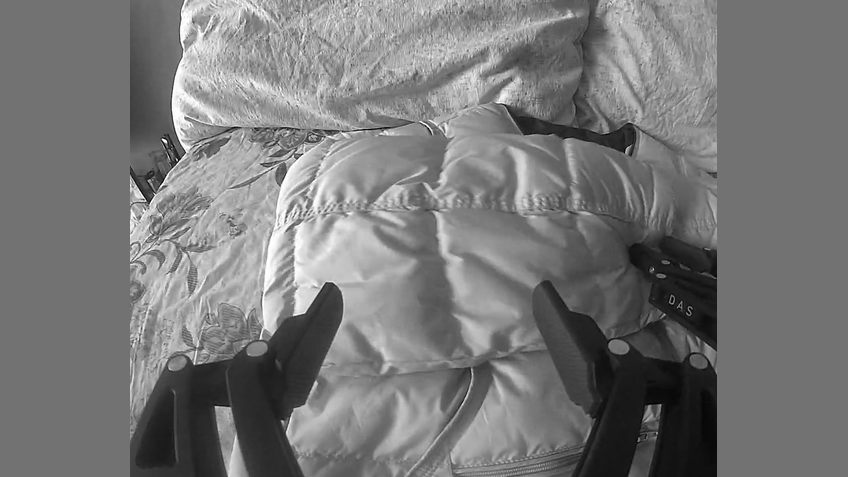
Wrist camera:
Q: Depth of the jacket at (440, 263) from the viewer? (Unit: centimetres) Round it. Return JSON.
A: {"estimate_cm": 17}
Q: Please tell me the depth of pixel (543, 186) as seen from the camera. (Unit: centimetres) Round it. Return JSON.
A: {"estimate_cm": 19}
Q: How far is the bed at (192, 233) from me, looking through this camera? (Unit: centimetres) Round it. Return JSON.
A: {"estimate_cm": 26}
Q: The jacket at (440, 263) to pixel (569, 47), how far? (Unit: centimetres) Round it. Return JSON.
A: {"estimate_cm": 33}
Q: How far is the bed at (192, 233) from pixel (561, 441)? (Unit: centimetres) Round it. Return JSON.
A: {"estimate_cm": 37}
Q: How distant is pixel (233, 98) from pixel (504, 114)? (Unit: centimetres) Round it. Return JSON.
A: {"estimate_cm": 35}
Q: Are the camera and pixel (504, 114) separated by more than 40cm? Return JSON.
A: {"estimate": false}
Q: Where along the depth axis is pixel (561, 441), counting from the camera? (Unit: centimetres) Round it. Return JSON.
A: {"estimate_cm": 12}
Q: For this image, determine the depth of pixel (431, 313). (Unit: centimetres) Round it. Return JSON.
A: {"estimate_cm": 16}
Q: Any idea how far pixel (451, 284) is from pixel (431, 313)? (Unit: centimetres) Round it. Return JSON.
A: {"estimate_cm": 2}
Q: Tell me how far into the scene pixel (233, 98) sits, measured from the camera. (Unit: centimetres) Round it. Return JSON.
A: {"estimate_cm": 32}
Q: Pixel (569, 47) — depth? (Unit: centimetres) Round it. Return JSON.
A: {"estimate_cm": 29}
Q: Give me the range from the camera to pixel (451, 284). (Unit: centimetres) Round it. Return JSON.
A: {"estimate_cm": 17}
